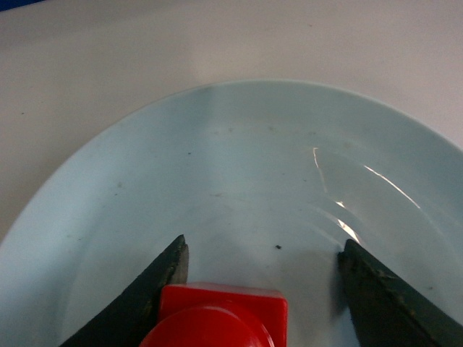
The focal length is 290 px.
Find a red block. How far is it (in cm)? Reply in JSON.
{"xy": [217, 318], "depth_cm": 5.8}
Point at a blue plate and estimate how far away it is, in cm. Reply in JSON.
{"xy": [238, 144], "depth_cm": 11.8}
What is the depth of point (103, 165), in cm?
11.8
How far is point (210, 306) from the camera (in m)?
0.061
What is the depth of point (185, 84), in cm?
13.5
